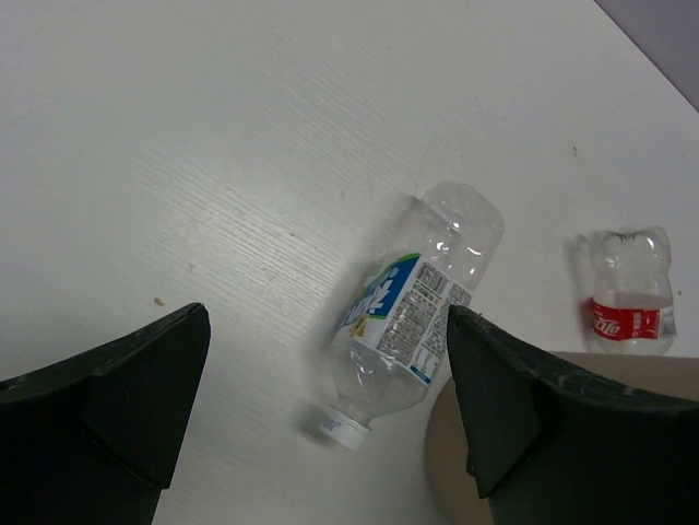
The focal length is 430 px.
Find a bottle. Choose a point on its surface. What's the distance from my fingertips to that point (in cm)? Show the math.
Where the fingertips would meet: pixel (325, 315), depth: about 14.9 cm
Bottle: pixel (389, 343), depth: about 26.5 cm
Ahead = object depth - fingertip depth = 26.5 - 14.9 = 11.6 cm
Right of the fingertips: about 3.5 cm
Down from the fingertips: about 3.1 cm
Straight-line distance = sqrt(ahead^2 + right^2 + down^2) = sqrt(11.6^2 + 3.5^2 + 3.1^2) = 12.5 cm
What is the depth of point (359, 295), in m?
0.307
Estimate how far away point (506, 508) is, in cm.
9.5
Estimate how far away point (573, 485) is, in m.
0.069
